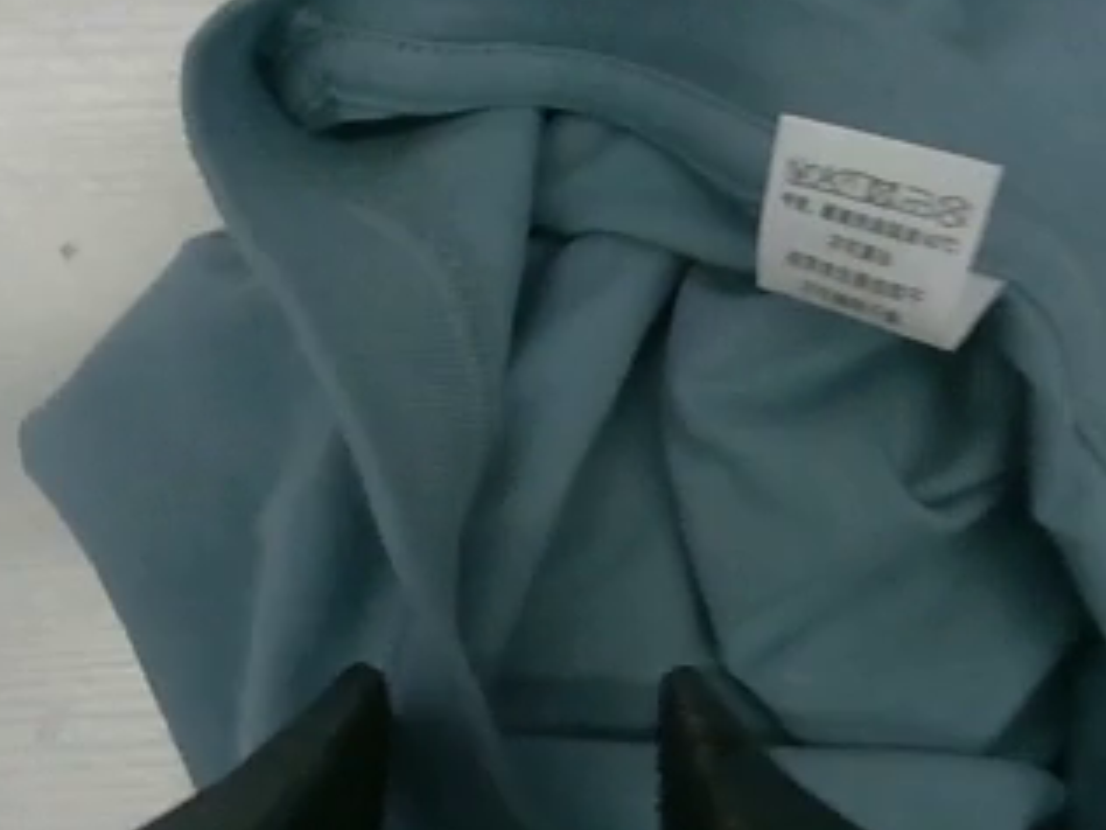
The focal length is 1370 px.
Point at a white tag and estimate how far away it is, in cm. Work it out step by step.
Position in the image: (876, 218)
Edge pixels: (763, 207), (974, 256)
Span in the image = √((974 - 763)² + (256 - 207)²) = 217 px
Actual span ≈ 2.4 cm
Distance = focal length · actual span / span in the image = 1370 · 2.4 / 217 = 15.2 cm
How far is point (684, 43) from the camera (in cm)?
17.4
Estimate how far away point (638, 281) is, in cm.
17.7
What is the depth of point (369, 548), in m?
0.176
